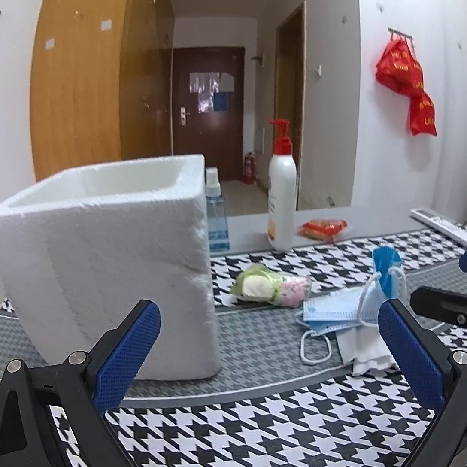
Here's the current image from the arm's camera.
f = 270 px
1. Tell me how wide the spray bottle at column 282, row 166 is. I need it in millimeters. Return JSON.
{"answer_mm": 40}
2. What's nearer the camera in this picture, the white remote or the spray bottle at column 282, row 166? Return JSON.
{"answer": "spray bottle"}
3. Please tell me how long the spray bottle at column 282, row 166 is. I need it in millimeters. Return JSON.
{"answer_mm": 199}
